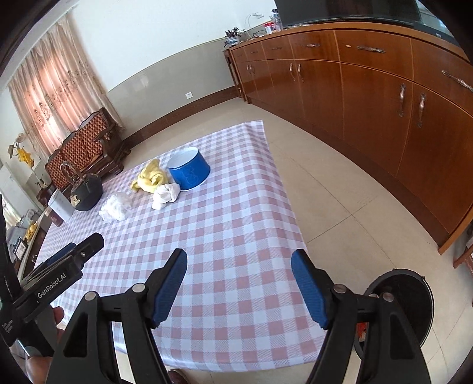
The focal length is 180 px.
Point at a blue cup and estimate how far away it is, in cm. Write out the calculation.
Location: (189, 169)
Opposite edges: (173, 178), (203, 158)
Apparent size = sqrt((203 - 173)**2 + (178 - 158)**2) = 36 px
Real size ~ 6.8 cm
Depth = focal length * real size / apparent size = 180 * 6.8 / 36 = 34.0 cm
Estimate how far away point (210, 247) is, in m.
0.238
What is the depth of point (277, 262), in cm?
19.6
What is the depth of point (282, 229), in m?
0.234
